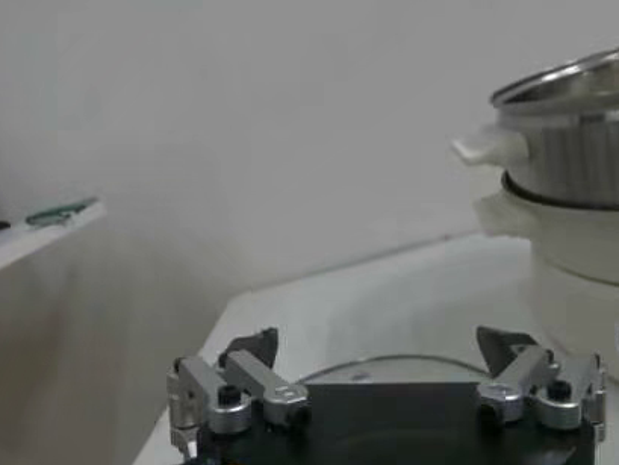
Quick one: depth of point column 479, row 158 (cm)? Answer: 36.0 centimeters
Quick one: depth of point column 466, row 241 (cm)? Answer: 70.4 centimeters
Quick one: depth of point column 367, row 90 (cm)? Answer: 69.1 centimeters
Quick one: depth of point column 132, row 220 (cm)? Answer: 79.7 centimeters
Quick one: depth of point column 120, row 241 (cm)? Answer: 81.1 centimeters
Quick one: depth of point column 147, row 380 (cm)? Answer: 88.3 centimeters
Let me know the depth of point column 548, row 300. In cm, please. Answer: 39.9 centimeters
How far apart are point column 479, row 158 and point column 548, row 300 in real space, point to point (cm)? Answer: 13.9 centimeters
